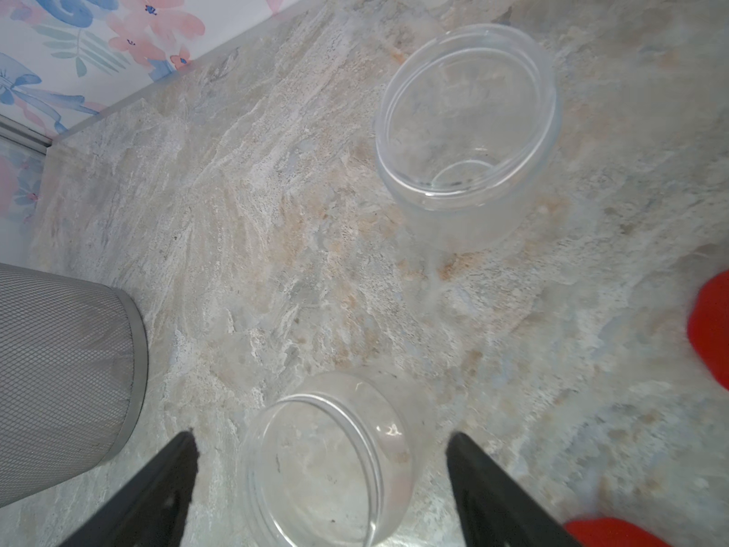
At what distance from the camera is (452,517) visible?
211 mm

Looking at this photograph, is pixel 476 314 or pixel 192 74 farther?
pixel 192 74

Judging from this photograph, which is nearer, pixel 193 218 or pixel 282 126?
pixel 282 126

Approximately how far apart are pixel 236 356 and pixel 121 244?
261 mm

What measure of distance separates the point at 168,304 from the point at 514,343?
35.1 cm

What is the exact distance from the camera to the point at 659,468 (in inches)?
7.31

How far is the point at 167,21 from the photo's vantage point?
375mm

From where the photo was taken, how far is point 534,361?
0.212 metres

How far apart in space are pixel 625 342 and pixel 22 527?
71.6 centimetres

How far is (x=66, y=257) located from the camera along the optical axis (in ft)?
1.445

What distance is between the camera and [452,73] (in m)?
0.164

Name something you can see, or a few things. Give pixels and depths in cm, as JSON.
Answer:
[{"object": "bin", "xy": [26, 360], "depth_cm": 22.9}]

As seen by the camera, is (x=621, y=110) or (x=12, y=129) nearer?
(x=621, y=110)

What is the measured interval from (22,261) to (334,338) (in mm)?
713

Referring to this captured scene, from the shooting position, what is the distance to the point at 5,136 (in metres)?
0.507

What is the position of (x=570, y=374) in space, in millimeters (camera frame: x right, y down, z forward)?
(124, 57, 205)

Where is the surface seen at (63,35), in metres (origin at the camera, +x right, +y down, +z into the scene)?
(-0.422, -0.311, 0.377)

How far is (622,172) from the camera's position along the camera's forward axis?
0.705ft
